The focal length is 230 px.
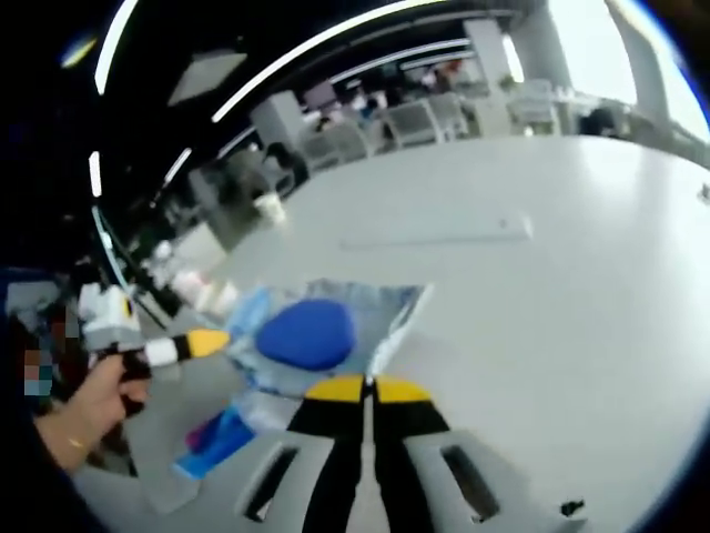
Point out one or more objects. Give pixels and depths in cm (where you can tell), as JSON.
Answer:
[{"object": "white table", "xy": [555, 300], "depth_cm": 17.5}, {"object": "packet", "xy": [384, 321]}, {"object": "blue wrapper", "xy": [223, 439], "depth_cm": 15.1}]

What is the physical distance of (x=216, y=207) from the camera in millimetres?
4326

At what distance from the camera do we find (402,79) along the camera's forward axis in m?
2.223

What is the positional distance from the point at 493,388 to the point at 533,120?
9.932ft

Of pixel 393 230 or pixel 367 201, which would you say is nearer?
pixel 393 230

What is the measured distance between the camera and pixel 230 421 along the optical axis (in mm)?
158

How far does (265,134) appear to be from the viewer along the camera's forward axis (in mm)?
4166

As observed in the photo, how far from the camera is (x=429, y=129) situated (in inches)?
67.79

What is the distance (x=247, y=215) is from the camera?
4090 mm

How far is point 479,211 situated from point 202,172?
5.570 meters

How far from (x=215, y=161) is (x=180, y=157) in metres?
0.896

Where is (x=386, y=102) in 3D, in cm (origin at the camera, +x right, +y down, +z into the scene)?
(28.9, -221.6, 254.2)

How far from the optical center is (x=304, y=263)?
0.400 meters

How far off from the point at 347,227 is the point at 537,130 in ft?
9.748

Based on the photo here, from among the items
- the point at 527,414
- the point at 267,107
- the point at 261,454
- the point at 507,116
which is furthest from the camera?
the point at 267,107

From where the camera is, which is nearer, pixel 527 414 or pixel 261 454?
pixel 261 454

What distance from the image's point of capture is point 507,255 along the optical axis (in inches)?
9.59

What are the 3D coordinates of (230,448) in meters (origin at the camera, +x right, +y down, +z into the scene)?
(-0.131, 0.172, 0.152)
